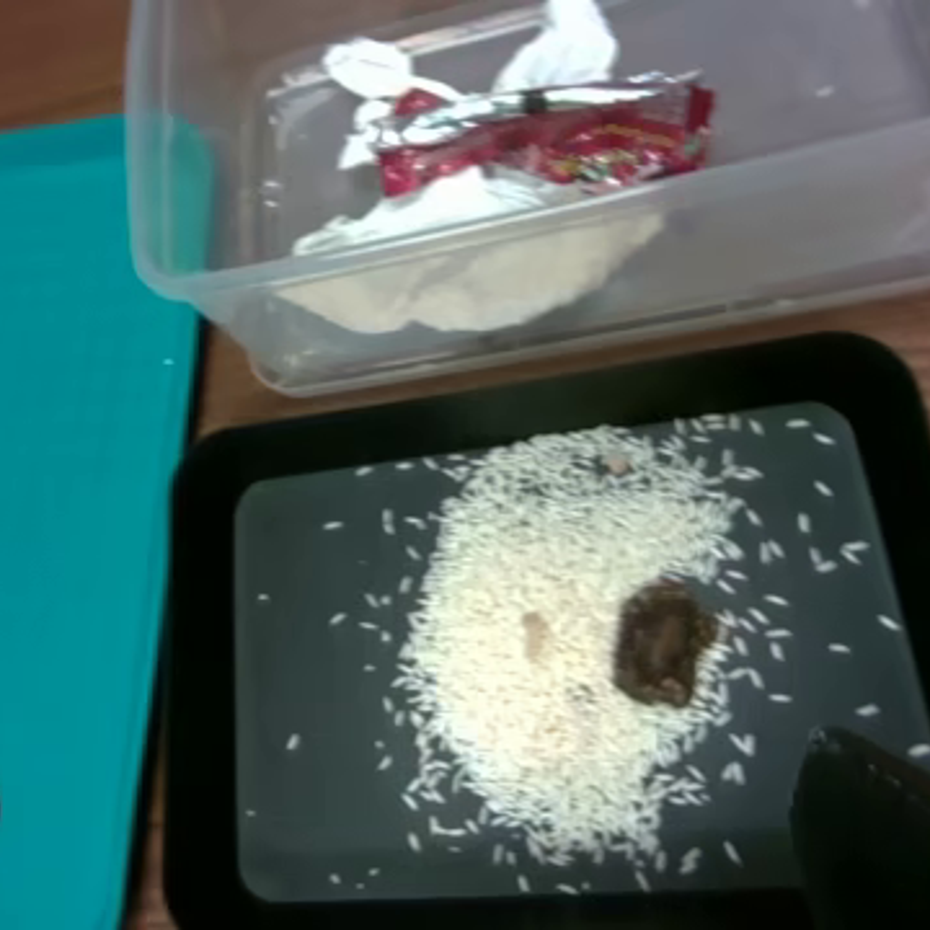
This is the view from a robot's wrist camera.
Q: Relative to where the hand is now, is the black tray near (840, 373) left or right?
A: right
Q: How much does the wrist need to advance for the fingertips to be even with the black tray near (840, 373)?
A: roughly 21.4 cm
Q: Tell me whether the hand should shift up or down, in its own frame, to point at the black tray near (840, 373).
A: down
